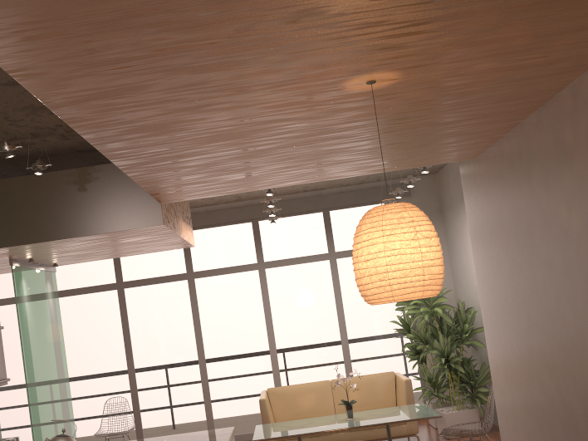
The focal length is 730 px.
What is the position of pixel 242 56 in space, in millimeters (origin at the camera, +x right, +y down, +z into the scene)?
(-200, -635, 2898)

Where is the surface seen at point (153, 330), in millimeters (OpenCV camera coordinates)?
(-2007, 1559, 10276)

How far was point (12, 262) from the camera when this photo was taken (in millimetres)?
6794

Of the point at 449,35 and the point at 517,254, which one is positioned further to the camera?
the point at 517,254

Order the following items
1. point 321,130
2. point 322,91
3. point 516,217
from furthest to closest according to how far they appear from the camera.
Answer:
point 516,217
point 321,130
point 322,91

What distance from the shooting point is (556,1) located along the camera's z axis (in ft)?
9.34

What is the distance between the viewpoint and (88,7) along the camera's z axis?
2265 mm

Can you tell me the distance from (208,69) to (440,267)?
1.32m

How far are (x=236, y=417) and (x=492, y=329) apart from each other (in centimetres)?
505

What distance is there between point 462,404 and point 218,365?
3.35 meters

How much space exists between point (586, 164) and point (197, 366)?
7.25 metres

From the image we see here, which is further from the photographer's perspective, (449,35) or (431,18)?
(449,35)

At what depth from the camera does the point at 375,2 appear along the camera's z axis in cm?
258

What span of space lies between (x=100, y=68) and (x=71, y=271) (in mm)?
8062

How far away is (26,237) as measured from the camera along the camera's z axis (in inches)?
236

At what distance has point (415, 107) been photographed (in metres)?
4.12

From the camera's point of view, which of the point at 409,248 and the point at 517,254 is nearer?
the point at 409,248

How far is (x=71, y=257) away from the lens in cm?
738

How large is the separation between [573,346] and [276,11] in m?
3.01

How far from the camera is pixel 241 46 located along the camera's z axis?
110 inches

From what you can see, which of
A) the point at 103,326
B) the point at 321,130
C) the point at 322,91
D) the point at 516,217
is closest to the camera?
the point at 322,91

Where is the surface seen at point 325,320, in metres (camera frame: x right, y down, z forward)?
(0.45, 1.42, 10.33)

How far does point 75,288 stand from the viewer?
10.3 metres
